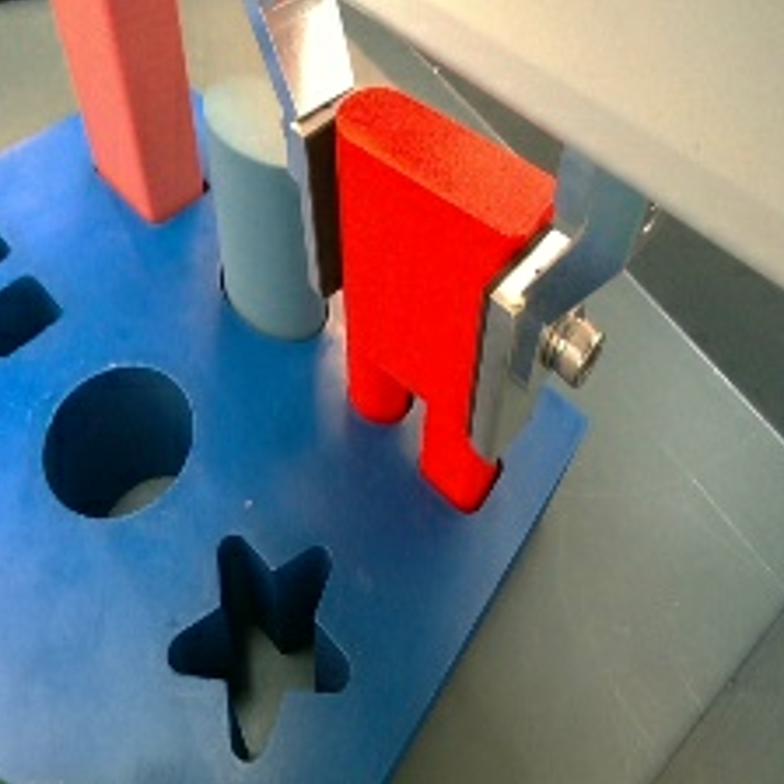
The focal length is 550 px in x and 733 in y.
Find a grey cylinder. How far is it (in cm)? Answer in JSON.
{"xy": [253, 194], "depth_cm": 15.7}
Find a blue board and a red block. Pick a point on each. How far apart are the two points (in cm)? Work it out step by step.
Blue board: at (99, 351), depth: about 17.8 cm
Red block: at (127, 57), depth: about 17.2 cm
Offset in the image plane: about 7.0 cm
Depth offset = 17.8 - 17.2 = 0.6 cm
Straight-line distance = sqrt(offset in the image plane^2 + depth offset^2) = sqrt(7.0^2 + 0.6^2) = 7.0 cm
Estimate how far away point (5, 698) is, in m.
0.128
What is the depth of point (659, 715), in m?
0.197
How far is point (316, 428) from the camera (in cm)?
17.5
